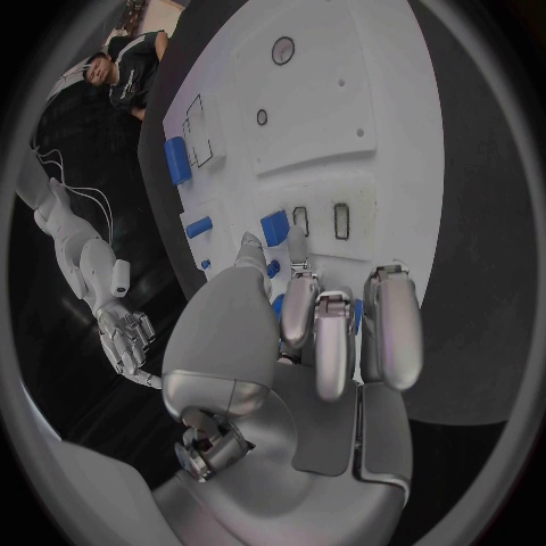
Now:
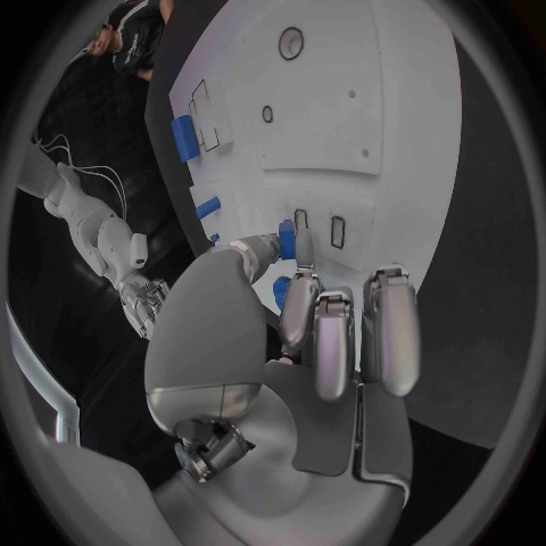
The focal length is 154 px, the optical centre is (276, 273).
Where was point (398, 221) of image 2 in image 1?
[400, 194]
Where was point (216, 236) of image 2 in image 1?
[207, 262]
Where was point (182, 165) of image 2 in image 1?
[173, 189]
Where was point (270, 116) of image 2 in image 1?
[264, 119]
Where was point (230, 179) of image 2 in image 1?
[222, 195]
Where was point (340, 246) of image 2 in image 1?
[345, 236]
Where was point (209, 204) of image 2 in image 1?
[200, 223]
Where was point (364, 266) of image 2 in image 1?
[372, 255]
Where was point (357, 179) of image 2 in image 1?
[355, 162]
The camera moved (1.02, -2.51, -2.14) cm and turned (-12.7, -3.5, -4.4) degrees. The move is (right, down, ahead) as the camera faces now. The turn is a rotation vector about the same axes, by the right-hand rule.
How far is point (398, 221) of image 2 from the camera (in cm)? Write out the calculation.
Same point in image 1: (400, 194)
Lens distortion: too large to triangulate
Depth by eye ≈ 8.9 cm
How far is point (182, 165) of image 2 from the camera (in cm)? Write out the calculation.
Same point in image 1: (173, 189)
Lens distortion: too large to triangulate
Depth by eye ≈ 27.9 cm
